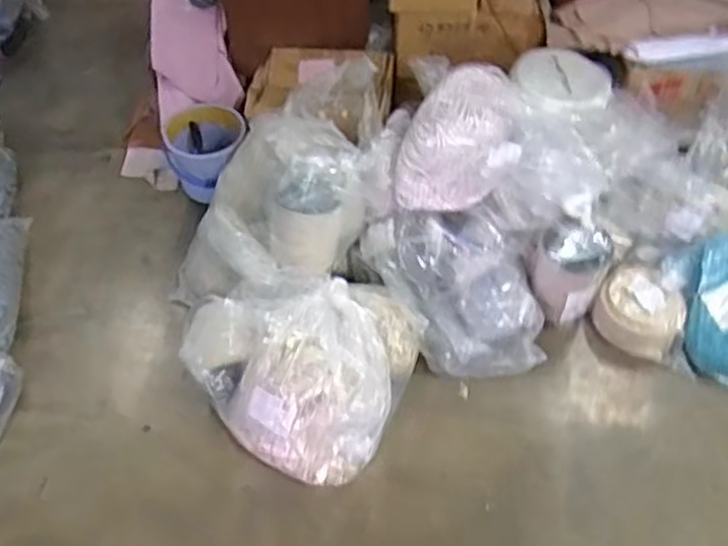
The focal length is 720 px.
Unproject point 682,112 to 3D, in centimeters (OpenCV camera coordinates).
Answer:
(78.6, -39.7, 180.2)

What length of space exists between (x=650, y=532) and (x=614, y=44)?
3.704 feet

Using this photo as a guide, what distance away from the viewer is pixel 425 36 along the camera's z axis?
1.830 meters

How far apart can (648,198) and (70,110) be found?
160.4 centimetres

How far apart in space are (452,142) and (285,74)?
1.940 feet

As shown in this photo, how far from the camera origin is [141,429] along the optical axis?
1.477 m

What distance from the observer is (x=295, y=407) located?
135.5 cm

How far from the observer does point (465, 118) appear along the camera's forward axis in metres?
1.602

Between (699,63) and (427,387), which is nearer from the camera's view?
(427,387)

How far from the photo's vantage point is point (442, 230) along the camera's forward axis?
1600 millimetres

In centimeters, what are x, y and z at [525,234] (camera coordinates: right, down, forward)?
(35.2, -8.5, 159.0)

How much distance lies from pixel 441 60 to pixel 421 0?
0.178m

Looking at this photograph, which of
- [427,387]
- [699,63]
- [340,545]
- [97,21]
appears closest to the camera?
[340,545]

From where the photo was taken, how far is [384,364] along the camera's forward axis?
1.443 meters

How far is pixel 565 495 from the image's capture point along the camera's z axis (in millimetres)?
1408

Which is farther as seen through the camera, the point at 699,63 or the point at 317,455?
the point at 699,63

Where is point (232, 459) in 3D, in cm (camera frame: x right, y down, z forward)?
(-26.2, 36.9, 142.5)

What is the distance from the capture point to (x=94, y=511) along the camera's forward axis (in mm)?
1394

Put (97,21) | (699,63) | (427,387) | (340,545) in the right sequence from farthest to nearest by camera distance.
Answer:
(97,21), (699,63), (427,387), (340,545)

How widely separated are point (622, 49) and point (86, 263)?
1.419m

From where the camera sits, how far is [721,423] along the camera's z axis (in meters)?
1.523

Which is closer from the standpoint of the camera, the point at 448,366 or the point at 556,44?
the point at 448,366

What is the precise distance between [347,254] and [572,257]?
494 millimetres
